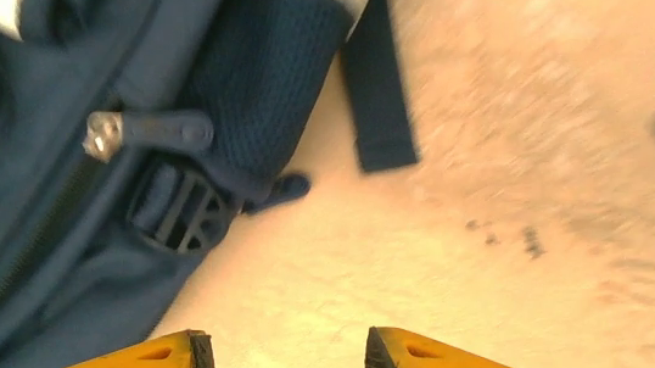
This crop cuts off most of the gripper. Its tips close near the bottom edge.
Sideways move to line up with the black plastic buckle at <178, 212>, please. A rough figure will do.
Left: 4cm
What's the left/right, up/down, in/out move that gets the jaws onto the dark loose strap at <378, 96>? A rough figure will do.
Right: 4cm, then up: 1cm, then forward: 13cm
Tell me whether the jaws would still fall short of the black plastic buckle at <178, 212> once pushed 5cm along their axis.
Yes
